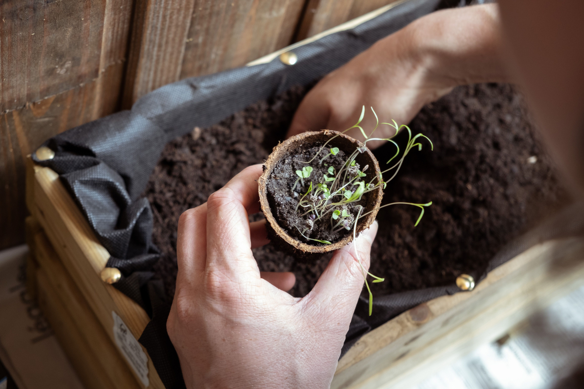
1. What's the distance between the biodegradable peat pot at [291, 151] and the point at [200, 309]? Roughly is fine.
approx. 3 inches
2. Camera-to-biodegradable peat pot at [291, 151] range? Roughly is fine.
approx. 11 inches
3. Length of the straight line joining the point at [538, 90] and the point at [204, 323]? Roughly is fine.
approx. 7 inches
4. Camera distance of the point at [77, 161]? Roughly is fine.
approx. 13 inches
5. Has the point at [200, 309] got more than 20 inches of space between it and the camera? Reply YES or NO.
NO
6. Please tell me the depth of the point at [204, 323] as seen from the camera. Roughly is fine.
approx. 10 inches
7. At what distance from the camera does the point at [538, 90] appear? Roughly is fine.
approx. 6 inches
